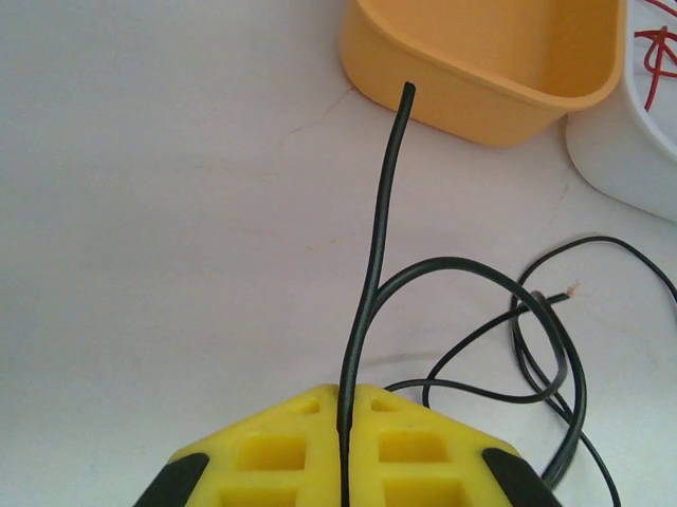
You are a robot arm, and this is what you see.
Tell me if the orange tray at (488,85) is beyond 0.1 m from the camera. Yep
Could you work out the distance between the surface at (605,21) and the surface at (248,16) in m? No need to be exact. Looks like 0.22 m.
